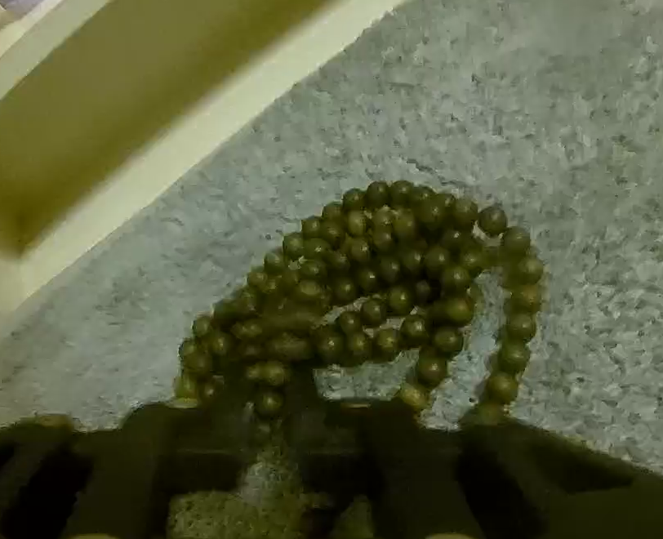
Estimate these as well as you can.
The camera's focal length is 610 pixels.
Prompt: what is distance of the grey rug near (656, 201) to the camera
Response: 14.2 cm

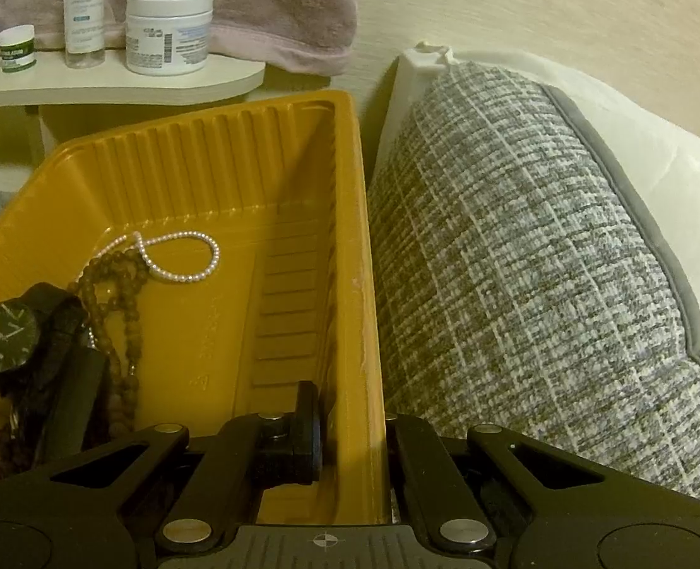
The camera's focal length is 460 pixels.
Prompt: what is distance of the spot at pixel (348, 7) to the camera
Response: 31.2 cm

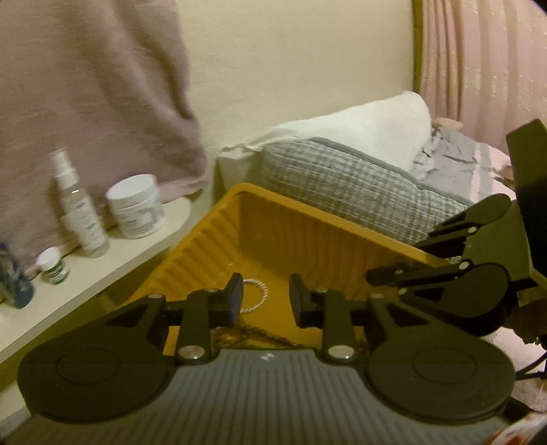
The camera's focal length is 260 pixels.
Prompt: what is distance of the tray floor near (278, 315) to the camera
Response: 26.3 cm

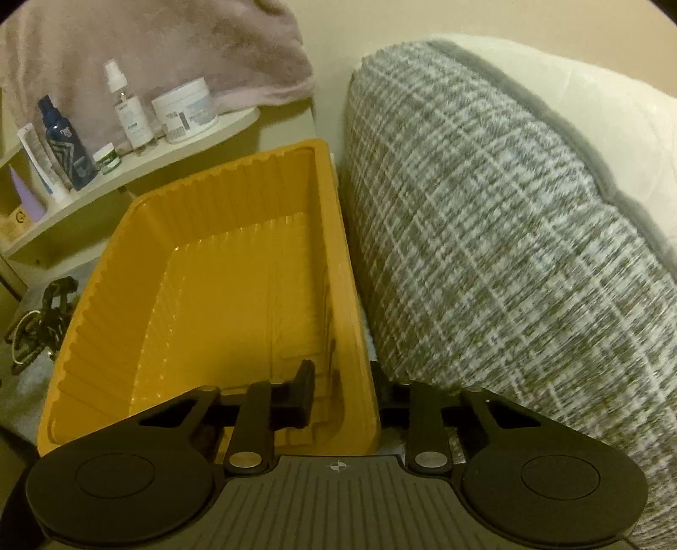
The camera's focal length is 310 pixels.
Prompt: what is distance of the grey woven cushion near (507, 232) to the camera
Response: 10.7 cm

